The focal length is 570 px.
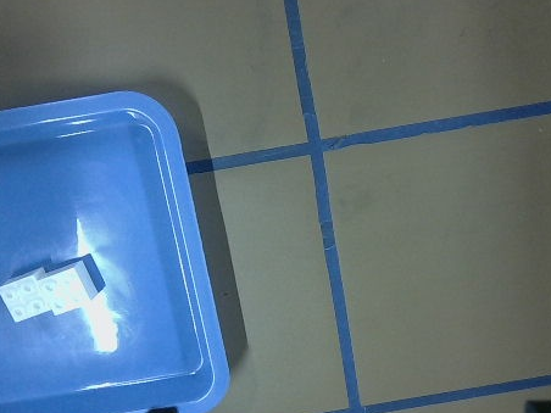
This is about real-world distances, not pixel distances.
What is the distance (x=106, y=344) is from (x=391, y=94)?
0.315 metres

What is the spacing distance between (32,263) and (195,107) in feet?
0.614

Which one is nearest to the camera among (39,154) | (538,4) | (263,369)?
(538,4)

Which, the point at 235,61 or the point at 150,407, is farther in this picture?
the point at 150,407

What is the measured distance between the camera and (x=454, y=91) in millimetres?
436

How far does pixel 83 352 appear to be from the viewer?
0.492m

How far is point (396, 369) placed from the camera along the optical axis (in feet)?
1.615

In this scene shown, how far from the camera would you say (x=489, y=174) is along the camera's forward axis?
45.0 cm

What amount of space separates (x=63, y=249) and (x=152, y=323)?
0.311 ft

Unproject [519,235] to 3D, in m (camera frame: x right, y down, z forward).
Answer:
(0.203, 0.024, 0.462)

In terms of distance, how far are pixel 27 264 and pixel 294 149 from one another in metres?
0.238

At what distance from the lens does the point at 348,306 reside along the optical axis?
0.479 meters

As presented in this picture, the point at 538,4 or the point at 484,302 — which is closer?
the point at 538,4

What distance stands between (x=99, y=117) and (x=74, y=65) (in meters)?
0.049

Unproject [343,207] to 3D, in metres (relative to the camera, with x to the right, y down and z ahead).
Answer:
(0.055, 0.001, 0.459)

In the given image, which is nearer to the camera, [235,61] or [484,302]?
[235,61]

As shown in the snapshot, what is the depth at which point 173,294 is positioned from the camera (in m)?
0.477

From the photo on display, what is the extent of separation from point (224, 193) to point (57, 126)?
0.133 m

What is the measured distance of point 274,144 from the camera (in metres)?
0.448

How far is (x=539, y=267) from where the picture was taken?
46.8 cm

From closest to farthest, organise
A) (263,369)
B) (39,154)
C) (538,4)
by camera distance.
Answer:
(538,4)
(39,154)
(263,369)

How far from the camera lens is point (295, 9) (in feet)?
1.391

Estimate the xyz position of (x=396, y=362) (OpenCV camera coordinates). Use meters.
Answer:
(0.106, 0.137, 0.490)
